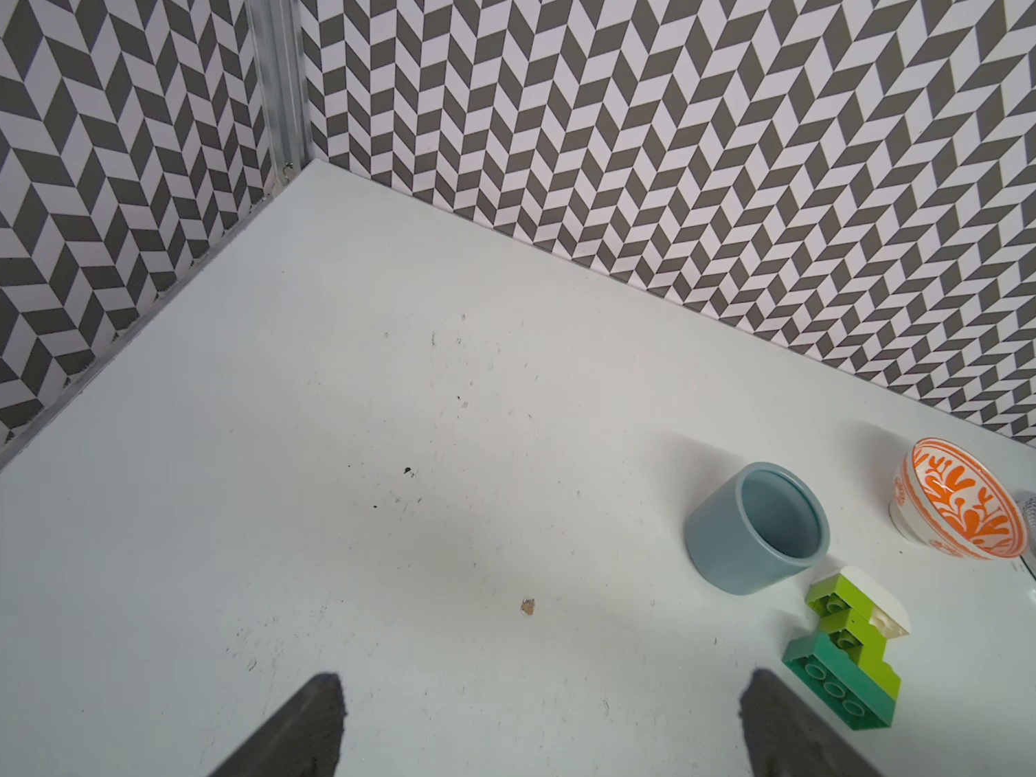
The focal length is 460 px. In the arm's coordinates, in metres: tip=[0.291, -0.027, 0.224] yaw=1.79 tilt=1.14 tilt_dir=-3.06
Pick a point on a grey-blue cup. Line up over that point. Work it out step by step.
Grey-blue cup: at (738, 517)
Where the gripper would land: (414, 754)
Gap right in the picture: about 0.199 m
Gap up in the picture: about 0.129 m
Picture right, in the arm's axes = (cos(yaw), sin(yaw)) = (cos(1.79), sin(1.79)) = (-0.217, 0.976)
Picture up, in the arm's axes = (-sin(yaw), cos(yaw)) = (-0.976, -0.217)
Move = gap right * picture right + gap up * picture up = 0.199 * (-0.217, 0.976) + 0.129 * (-0.976, -0.217) = (-0.169, 0.166) m
Goal = tip + move = (0.291, -0.027) + (-0.169, 0.166) = (0.122, 0.139) m
Length of the move = sqrt((-0.169)^2 + 0.166^2) = 0.237 m
Lined up before the move (within 0.02 m)? 0.237 >= 0.02, so no
